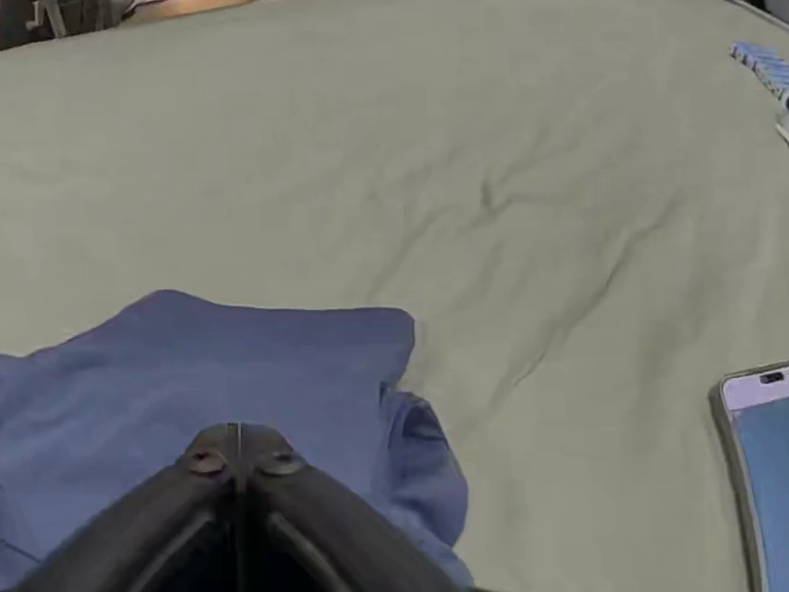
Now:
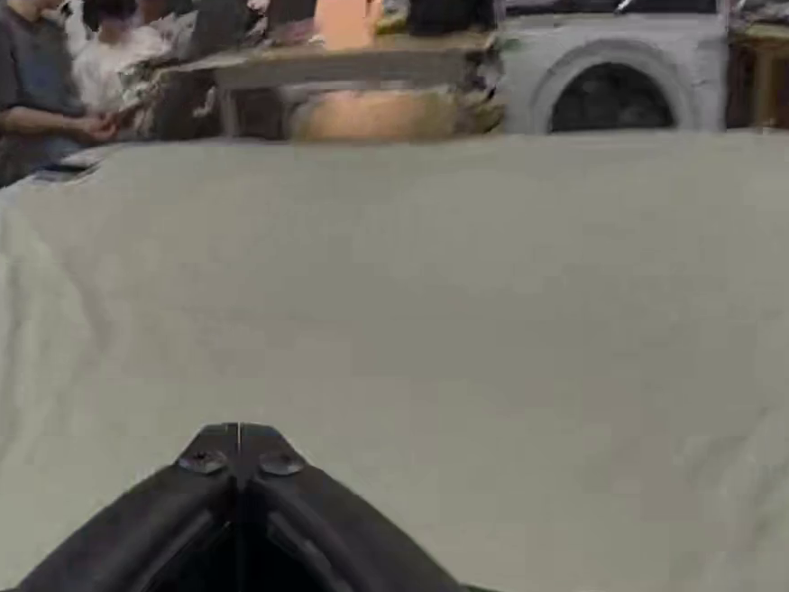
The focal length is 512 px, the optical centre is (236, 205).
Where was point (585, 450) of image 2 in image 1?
[311, 172]
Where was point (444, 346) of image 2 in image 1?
[200, 129]
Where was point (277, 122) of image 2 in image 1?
[102, 19]
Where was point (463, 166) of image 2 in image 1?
[251, 17]
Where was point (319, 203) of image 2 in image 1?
[118, 64]
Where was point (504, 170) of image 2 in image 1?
[286, 14]
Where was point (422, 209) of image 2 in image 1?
[204, 50]
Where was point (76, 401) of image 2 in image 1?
out of view
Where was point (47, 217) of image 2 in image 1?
out of view
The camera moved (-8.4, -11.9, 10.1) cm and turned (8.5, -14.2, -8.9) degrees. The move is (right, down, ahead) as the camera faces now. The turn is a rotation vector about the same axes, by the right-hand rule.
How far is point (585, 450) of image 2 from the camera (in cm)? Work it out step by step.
In image 1: (311, 172)
Lens distortion: too large to triangulate
Estimated depth ≈ 27.0 cm
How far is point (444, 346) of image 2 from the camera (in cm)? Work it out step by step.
In image 1: (200, 129)
Lens distortion: too large to triangulate
Estimated depth ≈ 41.2 cm
